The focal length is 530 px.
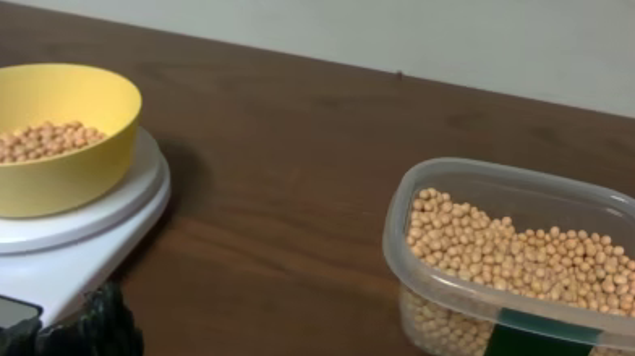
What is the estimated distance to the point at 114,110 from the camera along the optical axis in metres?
0.362

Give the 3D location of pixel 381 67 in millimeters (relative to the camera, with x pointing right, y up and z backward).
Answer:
(77, 131, -611)

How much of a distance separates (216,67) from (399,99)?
205mm

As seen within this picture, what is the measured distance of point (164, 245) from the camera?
0.359 m

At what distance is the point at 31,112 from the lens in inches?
14.62

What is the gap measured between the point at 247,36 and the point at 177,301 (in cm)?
39.9

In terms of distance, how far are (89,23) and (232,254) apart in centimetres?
45.5

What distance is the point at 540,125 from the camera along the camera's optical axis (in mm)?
531

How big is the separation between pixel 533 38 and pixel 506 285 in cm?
37.1

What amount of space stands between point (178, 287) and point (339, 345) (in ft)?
0.338

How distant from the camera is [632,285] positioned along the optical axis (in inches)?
11.04

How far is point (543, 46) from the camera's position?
1.790 ft

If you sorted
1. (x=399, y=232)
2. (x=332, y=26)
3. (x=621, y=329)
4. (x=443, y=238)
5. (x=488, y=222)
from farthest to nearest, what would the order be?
(x=332, y=26) > (x=488, y=222) > (x=443, y=238) > (x=399, y=232) > (x=621, y=329)

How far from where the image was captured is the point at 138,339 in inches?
4.12

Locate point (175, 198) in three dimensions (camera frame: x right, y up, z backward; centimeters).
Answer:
(-10.1, -1.4, -40.0)

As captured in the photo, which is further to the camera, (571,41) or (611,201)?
(571,41)

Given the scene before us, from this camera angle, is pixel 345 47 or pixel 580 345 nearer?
pixel 580 345

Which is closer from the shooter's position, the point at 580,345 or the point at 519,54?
the point at 580,345

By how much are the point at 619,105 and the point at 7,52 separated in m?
0.669

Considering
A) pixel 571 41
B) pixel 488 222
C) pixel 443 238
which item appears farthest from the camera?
pixel 571 41

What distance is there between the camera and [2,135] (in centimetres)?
36.3

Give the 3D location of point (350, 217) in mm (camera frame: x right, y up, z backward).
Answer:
(26, -29, -392)

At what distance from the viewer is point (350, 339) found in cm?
30.3
